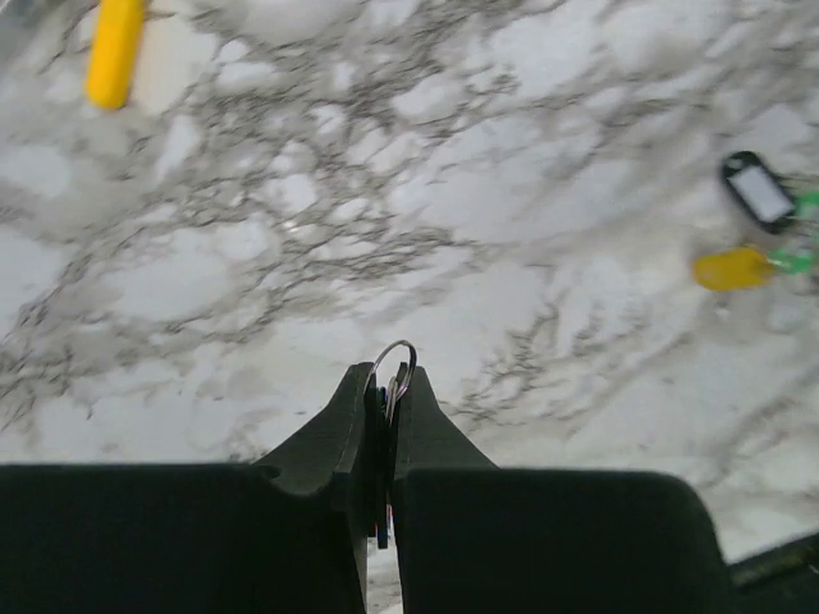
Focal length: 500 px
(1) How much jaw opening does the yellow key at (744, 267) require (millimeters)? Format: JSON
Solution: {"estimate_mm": 21}
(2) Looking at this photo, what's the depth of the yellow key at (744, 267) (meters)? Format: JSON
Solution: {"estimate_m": 0.265}
